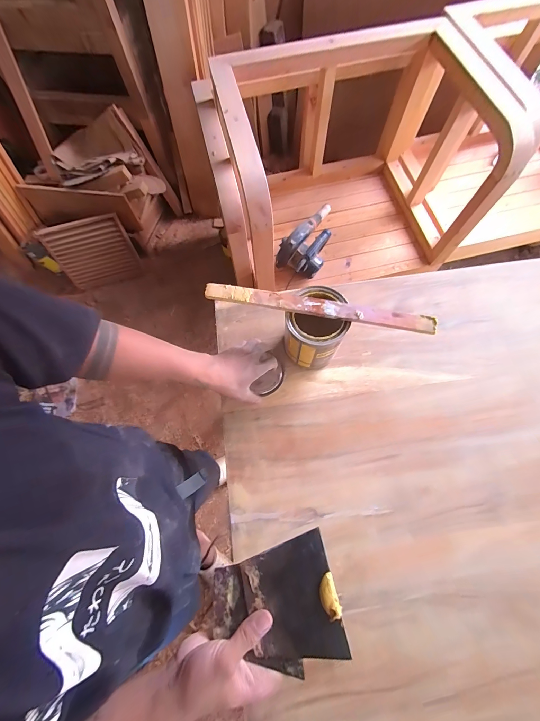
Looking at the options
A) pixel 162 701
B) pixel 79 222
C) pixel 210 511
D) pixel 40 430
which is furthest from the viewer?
pixel 79 222

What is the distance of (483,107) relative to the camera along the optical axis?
812 millimetres

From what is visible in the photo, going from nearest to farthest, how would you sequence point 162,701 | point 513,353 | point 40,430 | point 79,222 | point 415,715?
point 40,430
point 162,701
point 415,715
point 513,353
point 79,222

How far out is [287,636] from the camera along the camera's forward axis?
0.298 meters

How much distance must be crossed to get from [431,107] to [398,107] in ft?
0.474

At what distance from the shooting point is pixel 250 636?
28.7cm

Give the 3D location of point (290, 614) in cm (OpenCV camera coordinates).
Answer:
(2.2, 27.6, 30.3)

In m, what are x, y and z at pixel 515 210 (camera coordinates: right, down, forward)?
(1.082, -0.660, 1.223)

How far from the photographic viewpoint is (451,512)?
0.464 meters

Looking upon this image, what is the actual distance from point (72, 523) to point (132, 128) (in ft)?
5.759

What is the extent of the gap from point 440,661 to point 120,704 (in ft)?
1.402

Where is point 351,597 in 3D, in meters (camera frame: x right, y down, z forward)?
(0.126, 0.367, 0.431)

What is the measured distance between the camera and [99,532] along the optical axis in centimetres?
21.4

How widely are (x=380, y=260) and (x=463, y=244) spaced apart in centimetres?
37.2

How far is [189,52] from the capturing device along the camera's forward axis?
123.9 centimetres

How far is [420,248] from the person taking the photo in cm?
116.4

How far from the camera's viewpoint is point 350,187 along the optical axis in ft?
4.234

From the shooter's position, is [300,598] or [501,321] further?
[501,321]

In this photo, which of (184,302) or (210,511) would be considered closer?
(210,511)

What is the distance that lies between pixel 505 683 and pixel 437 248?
1146 millimetres

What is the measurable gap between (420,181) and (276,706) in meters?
1.534

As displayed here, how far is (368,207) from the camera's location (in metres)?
1.258

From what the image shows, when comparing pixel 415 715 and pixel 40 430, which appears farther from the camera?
pixel 415 715
